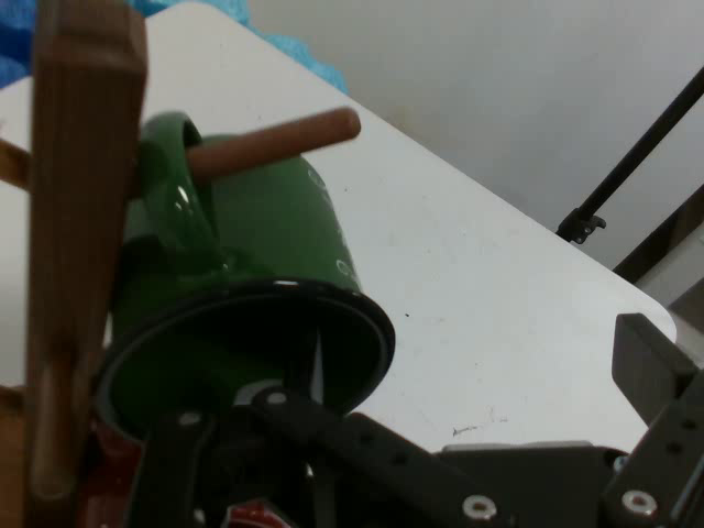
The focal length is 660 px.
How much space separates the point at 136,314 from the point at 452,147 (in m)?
1.020

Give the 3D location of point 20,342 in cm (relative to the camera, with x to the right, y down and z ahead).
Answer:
(-20.1, 4.8, 40.7)

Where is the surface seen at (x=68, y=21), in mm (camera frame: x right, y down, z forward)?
(-56, -48, 133)

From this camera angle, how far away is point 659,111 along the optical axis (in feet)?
3.171

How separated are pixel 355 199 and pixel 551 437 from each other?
0.254 meters

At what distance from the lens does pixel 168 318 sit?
0.166m

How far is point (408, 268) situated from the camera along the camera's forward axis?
561mm

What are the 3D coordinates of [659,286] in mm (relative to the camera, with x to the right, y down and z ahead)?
(494, 38, 1083)

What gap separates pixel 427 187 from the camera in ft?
2.092

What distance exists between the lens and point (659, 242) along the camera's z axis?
4.325ft

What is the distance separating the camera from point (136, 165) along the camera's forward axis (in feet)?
0.559

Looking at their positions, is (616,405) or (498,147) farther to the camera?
(498,147)

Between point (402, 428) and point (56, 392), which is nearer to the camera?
point (56, 392)

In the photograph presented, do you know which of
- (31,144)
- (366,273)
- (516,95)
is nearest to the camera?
(31,144)

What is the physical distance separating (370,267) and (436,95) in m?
0.628

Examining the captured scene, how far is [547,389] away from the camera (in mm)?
530

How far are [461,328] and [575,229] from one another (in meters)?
0.345

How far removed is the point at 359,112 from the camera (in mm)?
679

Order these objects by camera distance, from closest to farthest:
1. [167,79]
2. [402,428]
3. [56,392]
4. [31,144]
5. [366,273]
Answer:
[31,144]
[56,392]
[402,428]
[366,273]
[167,79]

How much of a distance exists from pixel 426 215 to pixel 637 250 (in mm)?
854

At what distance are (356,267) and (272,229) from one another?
0.358 meters

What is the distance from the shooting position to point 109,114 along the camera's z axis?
0.141m
